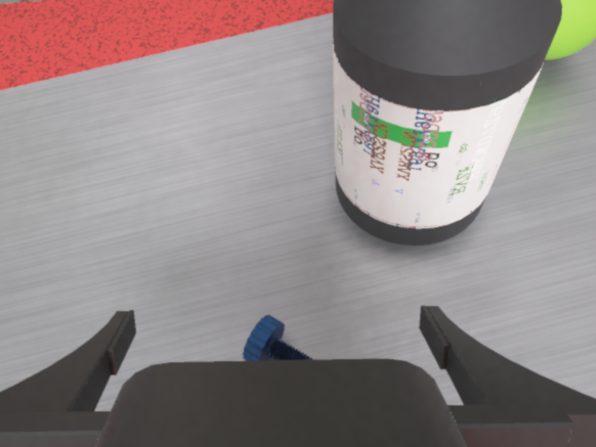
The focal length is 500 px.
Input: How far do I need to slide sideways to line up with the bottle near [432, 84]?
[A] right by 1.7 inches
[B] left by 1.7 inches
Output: A
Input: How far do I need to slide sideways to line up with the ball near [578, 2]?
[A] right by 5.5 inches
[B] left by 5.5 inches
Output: A
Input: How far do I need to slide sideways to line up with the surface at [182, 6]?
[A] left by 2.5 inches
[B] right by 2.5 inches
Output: A
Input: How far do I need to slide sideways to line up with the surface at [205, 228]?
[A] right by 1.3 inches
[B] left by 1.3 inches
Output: B
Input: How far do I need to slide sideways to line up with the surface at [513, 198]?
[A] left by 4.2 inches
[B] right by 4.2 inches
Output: B
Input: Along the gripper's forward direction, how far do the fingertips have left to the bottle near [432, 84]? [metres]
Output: 0.017 metres
